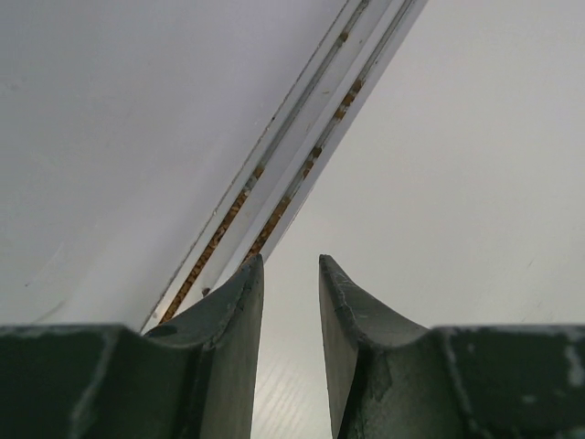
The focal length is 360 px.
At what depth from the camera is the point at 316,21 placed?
301 millimetres

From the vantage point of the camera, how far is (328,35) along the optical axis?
347 millimetres

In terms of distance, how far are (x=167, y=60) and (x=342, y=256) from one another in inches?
7.45

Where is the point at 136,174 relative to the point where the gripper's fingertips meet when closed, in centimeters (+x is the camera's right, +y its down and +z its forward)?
(-7.9, -4.2, 3.2)

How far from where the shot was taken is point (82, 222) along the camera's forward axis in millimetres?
163

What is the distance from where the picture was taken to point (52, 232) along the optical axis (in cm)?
14.7

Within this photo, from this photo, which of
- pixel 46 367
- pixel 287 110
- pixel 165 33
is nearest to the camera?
pixel 46 367

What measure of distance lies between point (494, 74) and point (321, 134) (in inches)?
5.88

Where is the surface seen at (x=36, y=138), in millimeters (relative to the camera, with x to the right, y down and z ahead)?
(-84, -27, 114)

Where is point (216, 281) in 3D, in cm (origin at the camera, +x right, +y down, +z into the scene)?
(-7.3, 5.7, 33.0)

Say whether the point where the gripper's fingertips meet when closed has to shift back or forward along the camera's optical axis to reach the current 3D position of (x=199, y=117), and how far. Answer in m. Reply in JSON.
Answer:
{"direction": "forward", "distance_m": 0.060}

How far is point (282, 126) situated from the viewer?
1.122 feet

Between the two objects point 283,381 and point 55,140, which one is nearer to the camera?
point 55,140

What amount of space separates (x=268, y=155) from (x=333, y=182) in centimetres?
8.3

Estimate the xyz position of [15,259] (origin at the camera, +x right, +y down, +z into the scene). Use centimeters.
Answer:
(-10.9, 1.5, 13.7)

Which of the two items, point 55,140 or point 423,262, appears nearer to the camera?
point 55,140

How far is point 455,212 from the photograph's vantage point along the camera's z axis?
28.4cm

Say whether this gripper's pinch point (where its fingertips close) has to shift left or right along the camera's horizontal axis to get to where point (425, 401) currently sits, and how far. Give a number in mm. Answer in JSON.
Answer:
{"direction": "right", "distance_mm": 17}

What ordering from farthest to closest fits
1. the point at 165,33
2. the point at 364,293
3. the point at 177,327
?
the point at 165,33 → the point at 364,293 → the point at 177,327

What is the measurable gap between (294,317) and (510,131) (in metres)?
0.230

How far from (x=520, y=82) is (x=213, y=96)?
9.80 inches

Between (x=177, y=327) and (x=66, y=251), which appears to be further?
(x=66, y=251)

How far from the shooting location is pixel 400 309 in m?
0.281

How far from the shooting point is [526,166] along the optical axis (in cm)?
28.4

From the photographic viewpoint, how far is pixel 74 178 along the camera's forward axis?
141mm

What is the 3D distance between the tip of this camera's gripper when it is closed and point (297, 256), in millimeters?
138

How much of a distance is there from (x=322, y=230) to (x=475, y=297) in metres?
0.132
